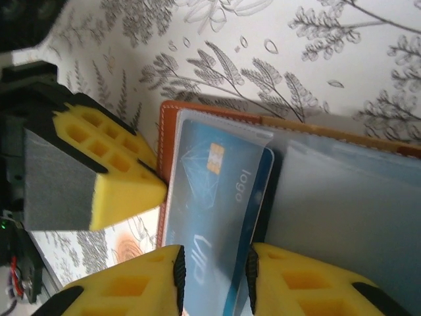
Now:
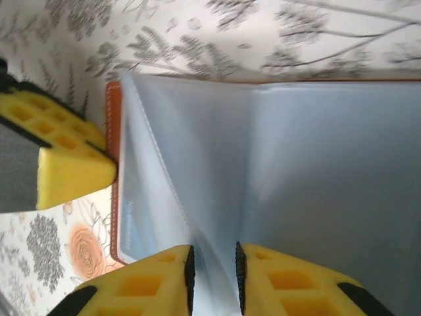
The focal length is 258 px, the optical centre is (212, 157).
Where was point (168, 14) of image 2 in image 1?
[239, 30]
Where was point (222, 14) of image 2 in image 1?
[310, 39]
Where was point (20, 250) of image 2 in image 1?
[71, 241]
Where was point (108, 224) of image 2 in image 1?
[154, 241]
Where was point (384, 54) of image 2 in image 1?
out of view
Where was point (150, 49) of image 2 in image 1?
[214, 68]
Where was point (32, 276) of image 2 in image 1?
[81, 268]
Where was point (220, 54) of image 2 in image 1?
[301, 89]
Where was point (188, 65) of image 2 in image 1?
[260, 95]
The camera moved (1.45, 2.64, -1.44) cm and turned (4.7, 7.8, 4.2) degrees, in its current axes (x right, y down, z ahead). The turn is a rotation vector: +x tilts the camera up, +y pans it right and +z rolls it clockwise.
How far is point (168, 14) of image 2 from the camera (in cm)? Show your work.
In image 1: (239, 30)
Lens distortion: small
Corrected for the turn = (239, 30) rotated by (-4.7, -7.8, -4.2) degrees = (195, 55)
Disparity in y = 55 - 14 = 41 px
Pixels from centre = 55 - 157 = -102 px
Depth = (focal length * move down - pixels from centre * move ahead) / disparity = (258 * 2.64 - (-102) * (-1.44)) / 41 = (681.12 - 146.88) / 41 = 534.24 / 41 = 13.0 cm
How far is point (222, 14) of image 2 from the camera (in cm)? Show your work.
In image 1: (310, 39)
Lens distortion: small
Corrected for the turn = (310, 39) rotated by (-4.7, -7.8, -4.2) degrees = (262, 63)
Disparity in y = 63 - 14 = 49 px
Pixels from centre = 63 - 157 = -94 px
Depth = (focal length * move down - pixels from centre * move ahead) / disparity = (258 * 2.64 - (-94) * (-1.44)) / 49 = (681.12 - 135.36) / 49 = 545.76 / 49 = 11.1 cm
